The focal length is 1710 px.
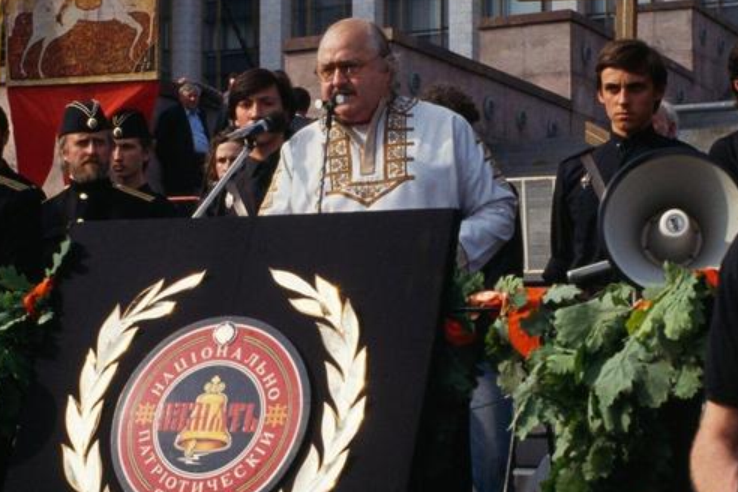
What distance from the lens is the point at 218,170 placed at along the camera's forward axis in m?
8.53

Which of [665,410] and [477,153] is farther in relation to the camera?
[477,153]

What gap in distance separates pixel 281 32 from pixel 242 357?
38.6m

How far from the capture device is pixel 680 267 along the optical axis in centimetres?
412

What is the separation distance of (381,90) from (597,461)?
1734 millimetres

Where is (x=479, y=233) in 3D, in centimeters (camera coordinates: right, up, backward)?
(34, 4, -535)

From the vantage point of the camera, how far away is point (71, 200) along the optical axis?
25.0ft

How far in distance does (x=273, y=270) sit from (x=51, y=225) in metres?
3.22

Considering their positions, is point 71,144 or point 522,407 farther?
point 71,144

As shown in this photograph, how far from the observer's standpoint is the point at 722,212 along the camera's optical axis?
4.20 meters

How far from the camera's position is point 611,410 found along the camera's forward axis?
411cm

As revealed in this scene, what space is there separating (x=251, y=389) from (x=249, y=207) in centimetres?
291

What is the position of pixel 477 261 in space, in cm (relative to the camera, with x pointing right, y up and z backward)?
(33, -5, -527)

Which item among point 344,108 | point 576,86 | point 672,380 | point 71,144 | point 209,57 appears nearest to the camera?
point 672,380

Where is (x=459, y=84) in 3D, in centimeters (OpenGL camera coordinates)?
(83, 147, -1567)

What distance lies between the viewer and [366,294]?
4429 millimetres

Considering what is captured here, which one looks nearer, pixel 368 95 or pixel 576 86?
pixel 368 95

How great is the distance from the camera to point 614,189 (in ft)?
13.9

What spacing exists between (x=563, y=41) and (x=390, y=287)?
12.5 m

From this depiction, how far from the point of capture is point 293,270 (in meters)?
4.57

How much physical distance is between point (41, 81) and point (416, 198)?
182 inches

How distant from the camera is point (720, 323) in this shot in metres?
2.84

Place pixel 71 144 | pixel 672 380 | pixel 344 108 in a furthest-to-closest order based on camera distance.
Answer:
pixel 71 144 > pixel 344 108 > pixel 672 380
